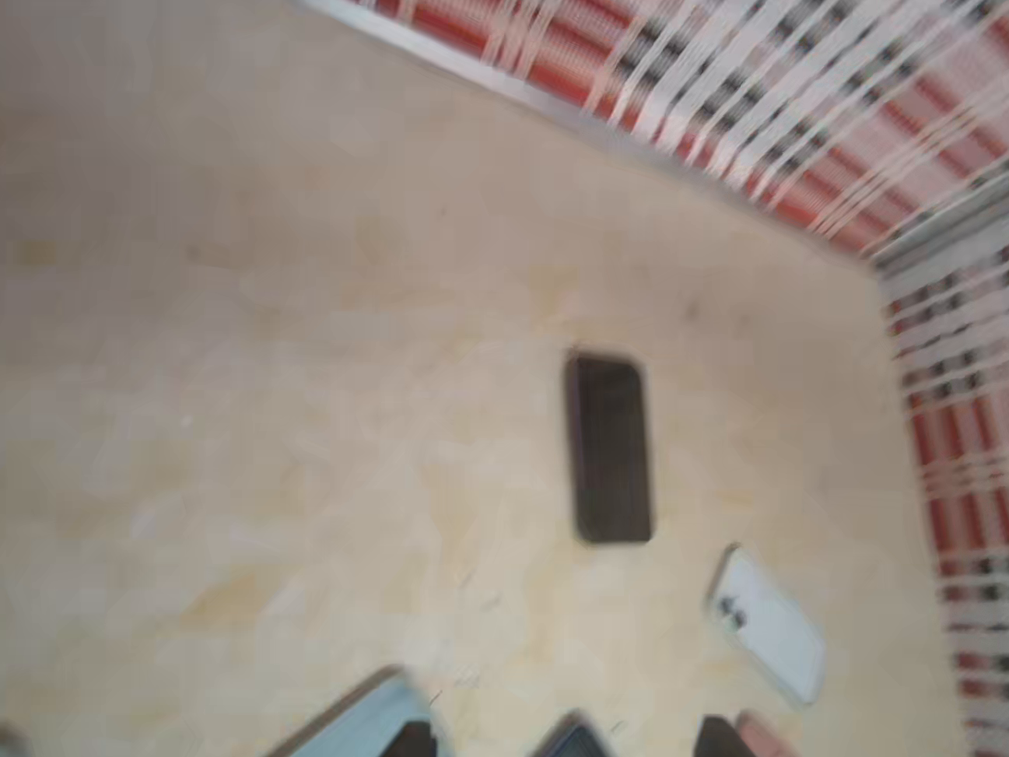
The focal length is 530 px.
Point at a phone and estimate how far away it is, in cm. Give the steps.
Location: (603, 382)
Edge pixels: (602, 355), (615, 542)
Span in the image = √((615 - 602)² + (542 - 355)²) = 187 px
Actual span ≈ 14.6 cm
Distance = focal length × actual span / span in the image = 530 × 14.6 / 187 = 41.4 cm
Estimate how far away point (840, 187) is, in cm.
67.3
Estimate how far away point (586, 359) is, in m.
0.439
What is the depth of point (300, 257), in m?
0.359
